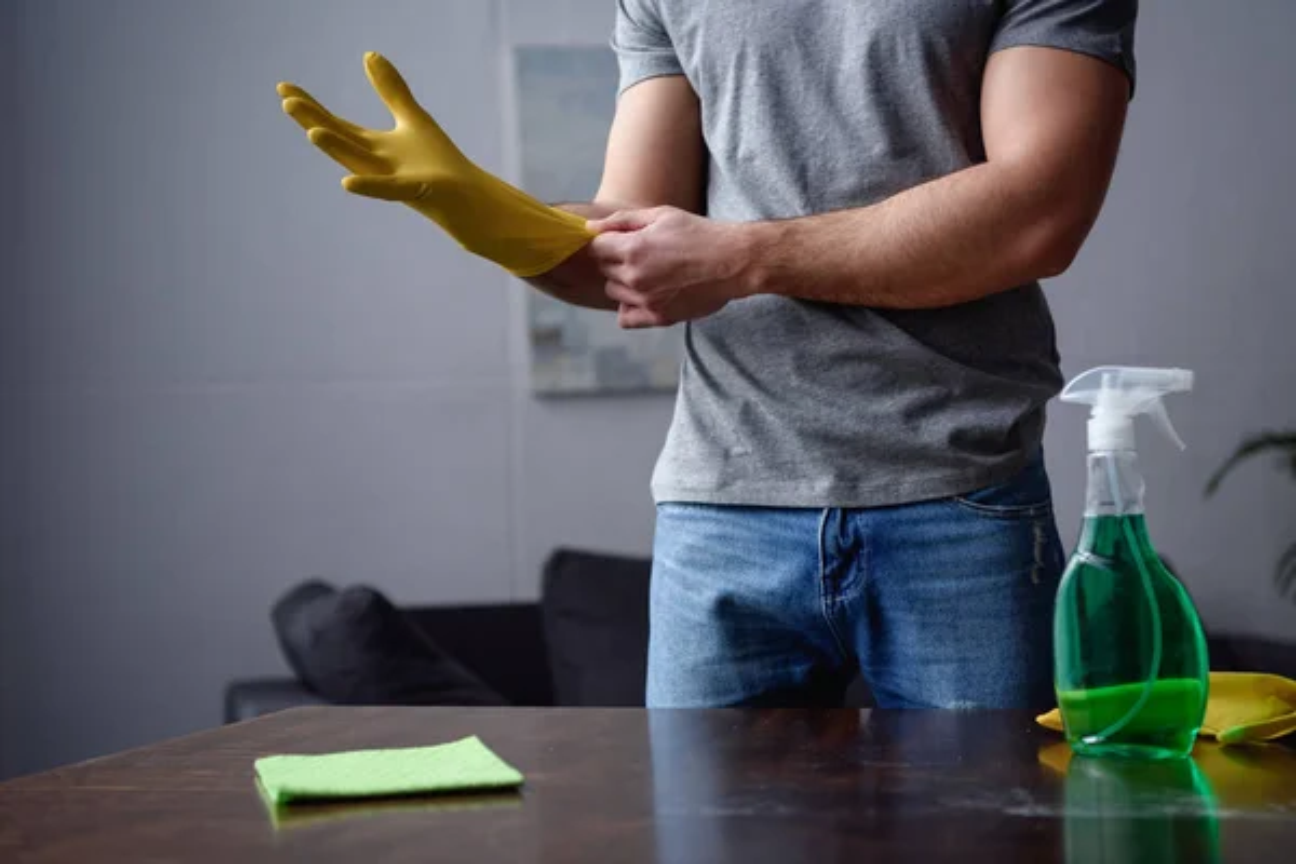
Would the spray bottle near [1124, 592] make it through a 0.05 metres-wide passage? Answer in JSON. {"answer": false}
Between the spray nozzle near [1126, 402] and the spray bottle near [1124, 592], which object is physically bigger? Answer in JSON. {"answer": "spray bottle"}
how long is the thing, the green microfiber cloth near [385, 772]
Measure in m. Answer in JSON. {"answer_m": 0.16}
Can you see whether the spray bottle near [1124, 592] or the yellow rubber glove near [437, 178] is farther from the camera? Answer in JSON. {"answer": "yellow rubber glove"}
